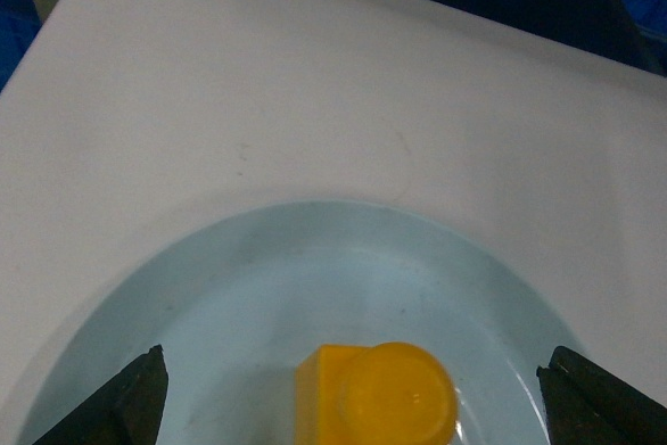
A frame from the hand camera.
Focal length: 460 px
Query: whats the distance gripper tips -> the glossy orange-yellow two-stud plastic brick seen at (377,434)
[cm]
Result: 1.4 centimeters
